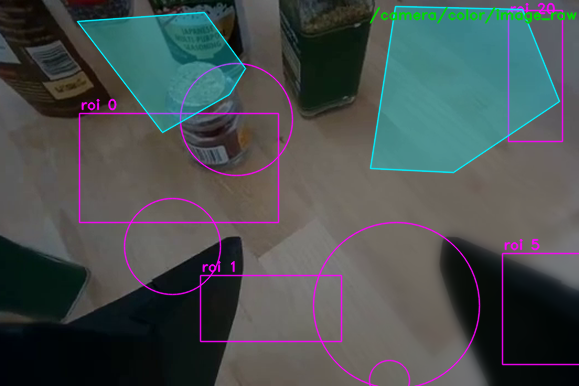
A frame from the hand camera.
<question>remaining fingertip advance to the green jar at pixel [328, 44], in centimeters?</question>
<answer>12 cm</answer>
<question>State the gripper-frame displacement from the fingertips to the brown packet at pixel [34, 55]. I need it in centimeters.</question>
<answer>Left by 17 cm / up by 6 cm / forward by 12 cm</answer>
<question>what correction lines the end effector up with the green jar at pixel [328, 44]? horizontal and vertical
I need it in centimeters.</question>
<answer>Left by 0 cm / up by 6 cm</answer>
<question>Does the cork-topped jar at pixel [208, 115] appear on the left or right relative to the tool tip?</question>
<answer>Left</answer>
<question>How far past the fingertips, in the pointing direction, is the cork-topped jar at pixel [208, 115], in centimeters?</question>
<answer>10 cm</answer>
